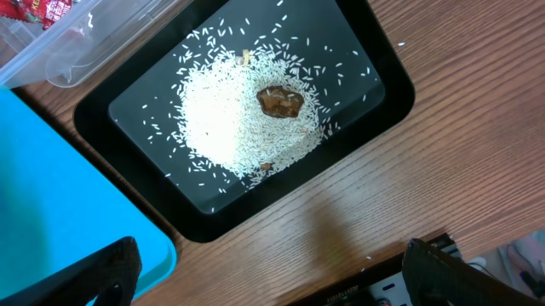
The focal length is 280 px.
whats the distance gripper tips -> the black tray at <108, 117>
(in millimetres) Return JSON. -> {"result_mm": 265}
